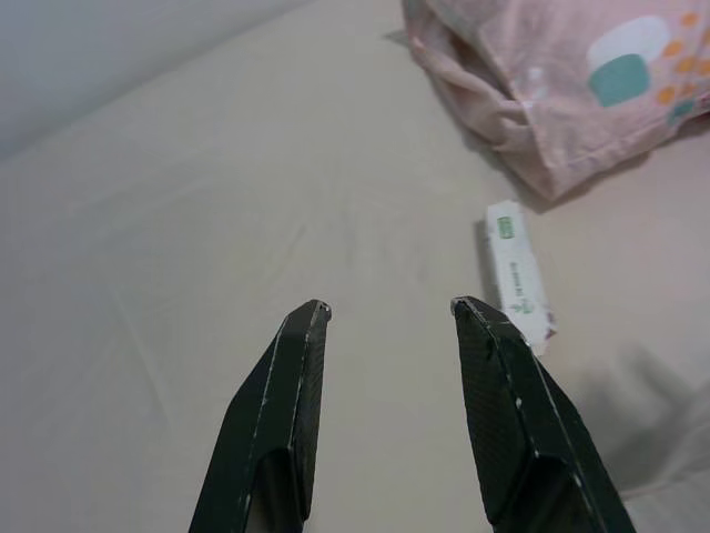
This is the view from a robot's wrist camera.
the surface at x=446, y=39 or the surface at x=311, y=280 farther away = surface at x=446, y=39
depth to the white packet (millimeters) = 400
